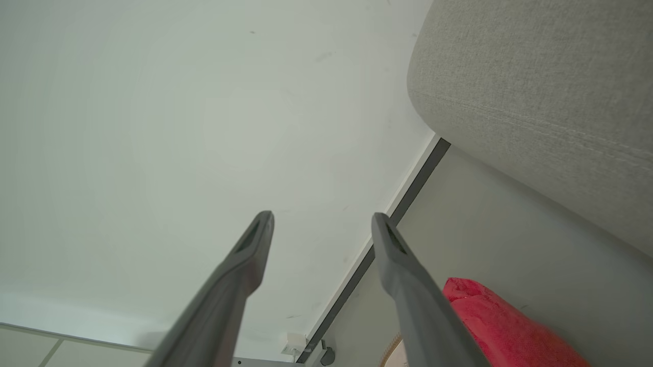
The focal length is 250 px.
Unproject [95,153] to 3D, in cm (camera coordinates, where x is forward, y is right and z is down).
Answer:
(60.8, -58.3, -12.7)

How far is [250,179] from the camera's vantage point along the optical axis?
697 millimetres

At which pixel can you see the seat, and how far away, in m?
[535,92], 0.181 m

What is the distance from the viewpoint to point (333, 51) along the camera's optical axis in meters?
0.56

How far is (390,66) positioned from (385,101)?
0.08m

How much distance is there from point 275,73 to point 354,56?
18.9 centimetres

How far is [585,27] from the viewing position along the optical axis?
14.4 cm

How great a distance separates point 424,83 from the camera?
335 millimetres

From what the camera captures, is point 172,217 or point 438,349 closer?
point 438,349

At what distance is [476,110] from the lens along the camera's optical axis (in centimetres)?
24.9

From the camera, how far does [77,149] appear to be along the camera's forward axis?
1.960 feet

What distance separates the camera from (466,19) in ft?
0.83

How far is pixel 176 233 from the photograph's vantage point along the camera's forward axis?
756mm

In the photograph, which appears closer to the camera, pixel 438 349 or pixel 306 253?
pixel 438 349

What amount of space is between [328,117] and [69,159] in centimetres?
67.4

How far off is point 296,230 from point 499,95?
2.182 feet

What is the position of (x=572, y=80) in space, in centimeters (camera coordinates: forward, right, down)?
(15.4, 16.6, -8.2)

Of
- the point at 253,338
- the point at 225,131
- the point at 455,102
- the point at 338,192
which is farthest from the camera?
the point at 253,338
